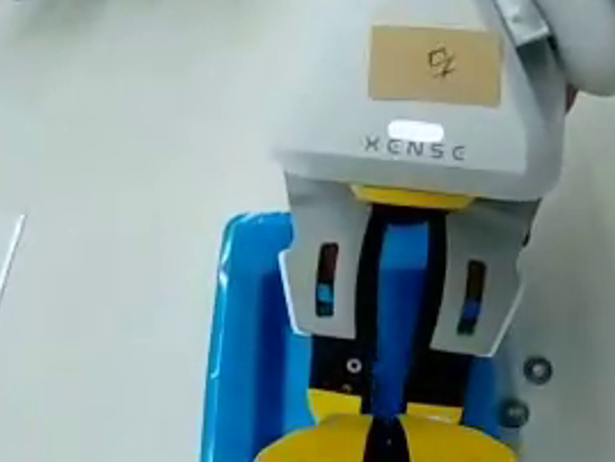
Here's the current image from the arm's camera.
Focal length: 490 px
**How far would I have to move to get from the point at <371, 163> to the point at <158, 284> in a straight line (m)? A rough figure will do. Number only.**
0.23

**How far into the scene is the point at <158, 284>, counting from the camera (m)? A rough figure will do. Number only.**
0.29

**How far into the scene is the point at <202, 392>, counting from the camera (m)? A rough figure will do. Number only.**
0.25

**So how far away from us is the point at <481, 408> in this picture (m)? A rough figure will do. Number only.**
0.22

